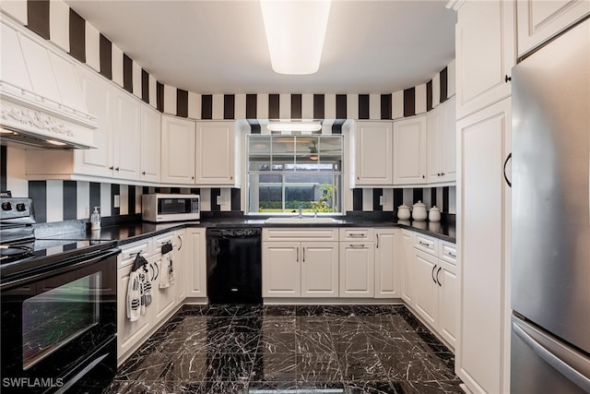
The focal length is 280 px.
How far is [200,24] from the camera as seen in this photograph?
212 centimetres

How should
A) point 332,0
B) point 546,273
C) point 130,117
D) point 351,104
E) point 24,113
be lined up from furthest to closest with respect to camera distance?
point 351,104 > point 130,117 > point 332,0 > point 24,113 > point 546,273

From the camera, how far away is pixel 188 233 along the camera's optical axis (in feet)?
10.3

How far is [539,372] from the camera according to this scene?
41.1 inches

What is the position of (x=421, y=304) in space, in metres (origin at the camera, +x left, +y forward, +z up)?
(-1.20, 2.65, -1.02)

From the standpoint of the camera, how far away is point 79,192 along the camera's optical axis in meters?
2.33

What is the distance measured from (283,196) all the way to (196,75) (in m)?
1.86

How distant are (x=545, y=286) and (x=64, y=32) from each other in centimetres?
301

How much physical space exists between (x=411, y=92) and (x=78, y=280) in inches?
142

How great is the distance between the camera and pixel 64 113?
163 cm

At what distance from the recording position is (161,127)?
327cm

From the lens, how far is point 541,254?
1020 millimetres

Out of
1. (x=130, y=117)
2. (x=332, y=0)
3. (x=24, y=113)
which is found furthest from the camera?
(x=130, y=117)

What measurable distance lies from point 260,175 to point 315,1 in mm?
2793

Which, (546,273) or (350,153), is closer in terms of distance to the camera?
(546,273)

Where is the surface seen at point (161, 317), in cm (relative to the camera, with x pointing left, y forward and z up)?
(123, 258, -112)

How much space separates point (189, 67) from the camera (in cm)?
284

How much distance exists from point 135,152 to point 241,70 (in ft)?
4.39

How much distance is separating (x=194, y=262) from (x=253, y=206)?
1.17 m

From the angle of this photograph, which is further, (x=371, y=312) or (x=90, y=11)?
(x=371, y=312)

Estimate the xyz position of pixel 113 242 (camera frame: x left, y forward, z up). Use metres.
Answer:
(1.16, 1.79, -0.29)

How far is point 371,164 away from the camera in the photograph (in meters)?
3.48
